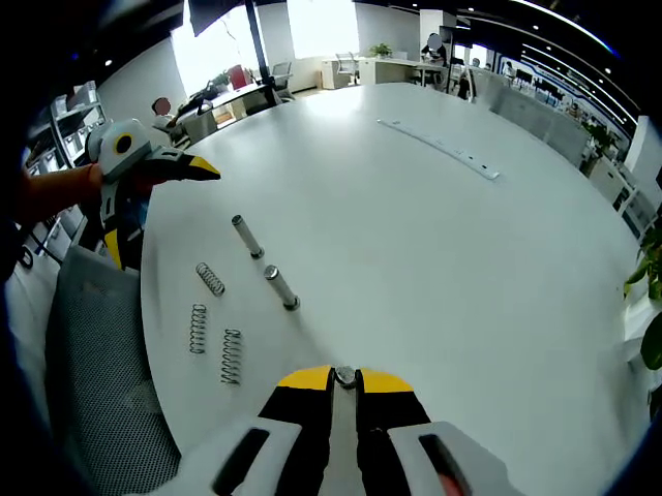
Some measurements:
The surface at (208, 279) and the surface at (398, 82): which one is nearer to the camera?
[A] the surface at (208, 279) [B] the surface at (398, 82)
Answer:
[A]
Depth to the surface at (355, 364), please.
[A] 16.7 centimetres [B] 35.5 centimetres
Answer:
[A]
How do the surface at (409, 366) and the surface at (409, 311) compare, which is closer to the camera?
[A] the surface at (409, 311) [B] the surface at (409, 366)
Answer:
[B]
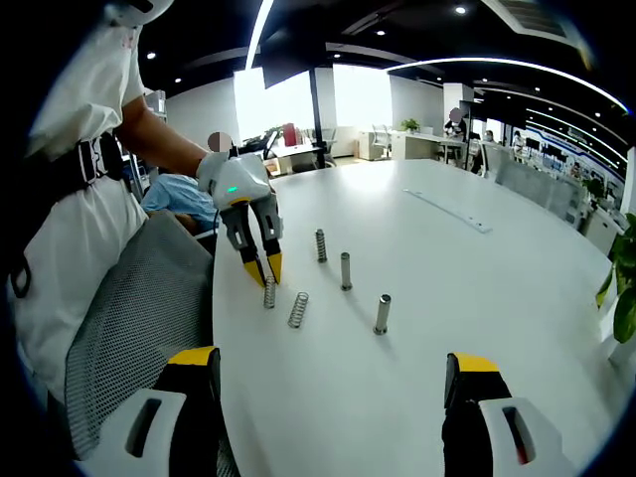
The surface at (327, 324) and the surface at (288, 223): which one is nearer to the camera?
[A] the surface at (288, 223) [B] the surface at (327, 324)
Answer:
[B]
Depth to the surface at (335, 150), please.
[A] 447.5 centimetres [B] 857.4 centimetres
Answer:
[A]
How do the surface at (408, 418) and the surface at (424, 353) compare, which is closer to the camera?
[A] the surface at (424, 353) [B] the surface at (408, 418)
Answer:
[B]
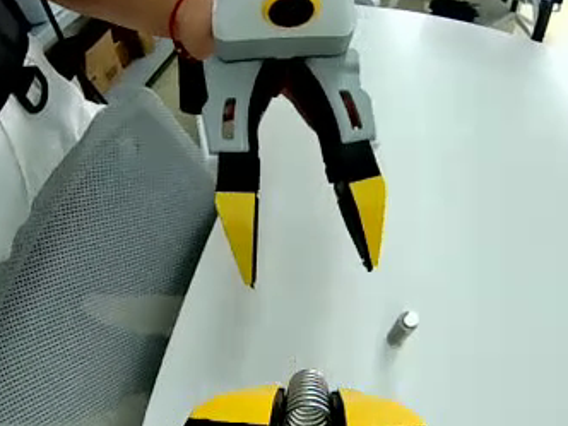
The surface at (382, 88) and the surface at (136, 178): which one is nearer to the camera?
[A] the surface at (136, 178) [B] the surface at (382, 88)
Answer:
[A]
Depth to the surface at (520, 254), please.
[A] 16.1 centimetres [B] 32.2 centimetres
Answer:
[B]
How do the surface at (12, 144) and the surface at (370, 339) compare, which is closer to the camera?
[A] the surface at (12, 144) [B] the surface at (370, 339)
Answer:
[A]
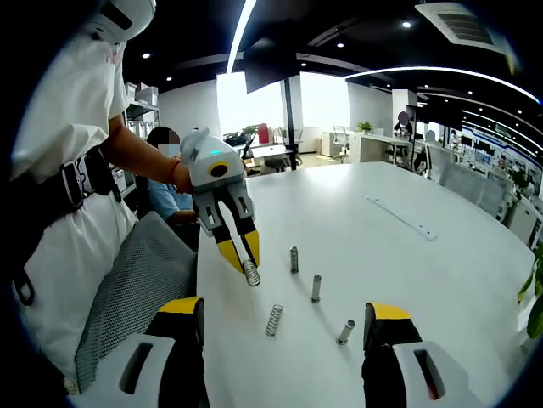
The surface at (422, 150) and the surface at (364, 199): which one is nearer to the camera?
[A] the surface at (422, 150) [B] the surface at (364, 199)
Answer:
[B]
Depth to the surface at (156, 104), please.
[A] 112.2 centimetres [B] 740.8 centimetres [C] 394.9 centimetres [D] 210.5 centimetres
Answer:
[D]
How do the surface at (241, 146) and the surface at (211, 334) compare, which is closer to the camera?
[A] the surface at (211, 334) [B] the surface at (241, 146)
Answer:
[A]
